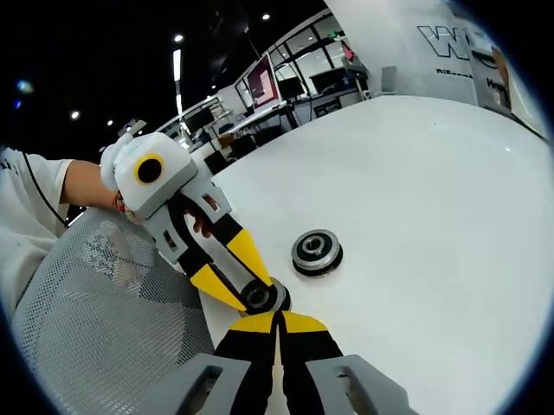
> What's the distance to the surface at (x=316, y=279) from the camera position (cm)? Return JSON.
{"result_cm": 14.7}
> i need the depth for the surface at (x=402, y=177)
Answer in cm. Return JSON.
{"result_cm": 19.4}
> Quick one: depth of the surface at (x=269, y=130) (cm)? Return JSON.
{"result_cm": 232.3}
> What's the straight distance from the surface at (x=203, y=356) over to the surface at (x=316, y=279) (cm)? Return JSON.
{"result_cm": 11.3}
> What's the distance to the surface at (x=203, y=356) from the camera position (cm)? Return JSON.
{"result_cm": 5.1}
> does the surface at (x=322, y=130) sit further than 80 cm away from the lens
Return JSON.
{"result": false}
